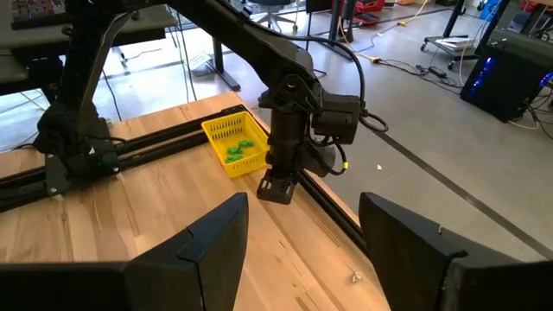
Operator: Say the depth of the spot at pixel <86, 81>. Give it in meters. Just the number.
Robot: 0.409
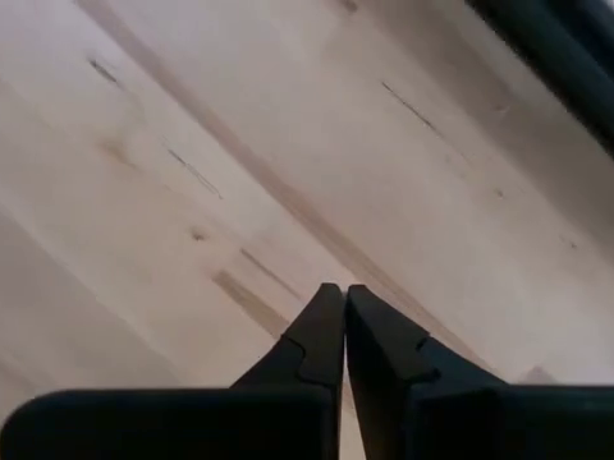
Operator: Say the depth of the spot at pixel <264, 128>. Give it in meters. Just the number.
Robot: 0.157
